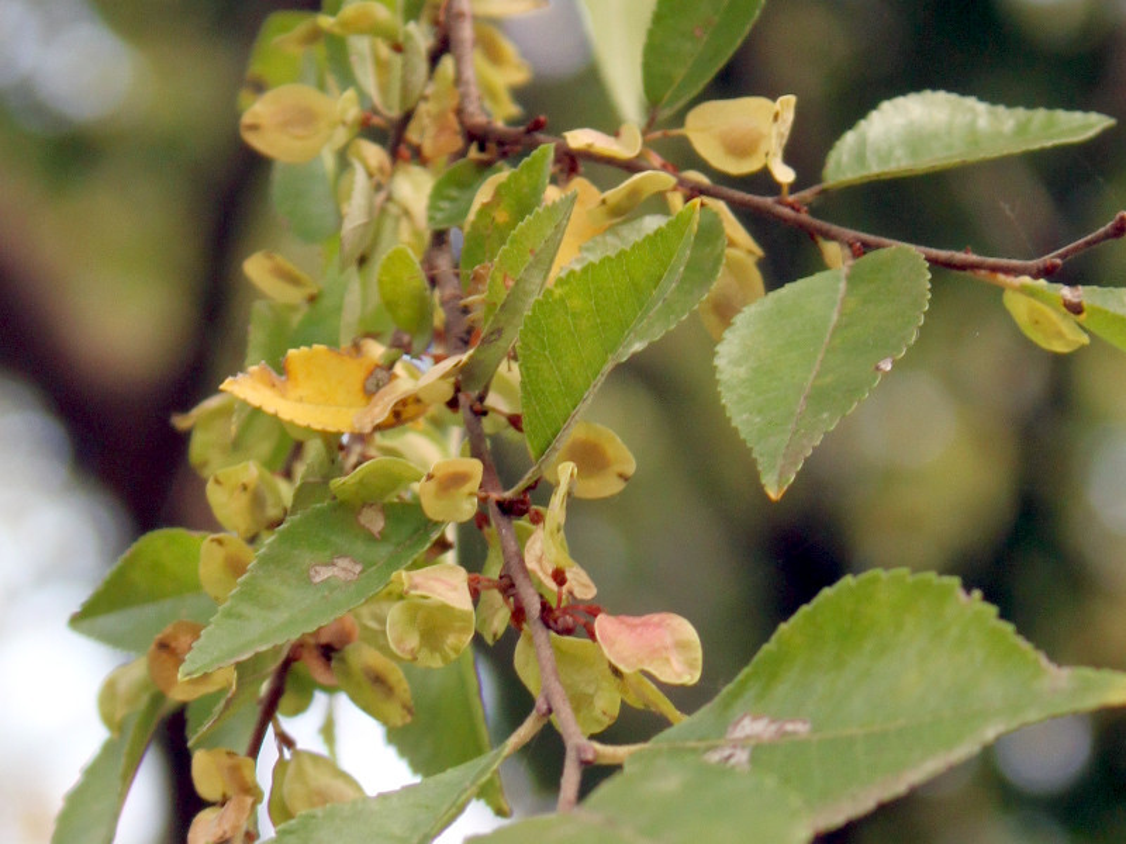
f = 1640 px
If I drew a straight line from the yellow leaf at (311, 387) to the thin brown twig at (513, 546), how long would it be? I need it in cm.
Roughly 2.8cm.
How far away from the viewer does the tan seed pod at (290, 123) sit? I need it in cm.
Roughly 21.1cm.
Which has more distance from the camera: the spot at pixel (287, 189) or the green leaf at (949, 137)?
The spot at pixel (287, 189).
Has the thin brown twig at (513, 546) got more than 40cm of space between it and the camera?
No.
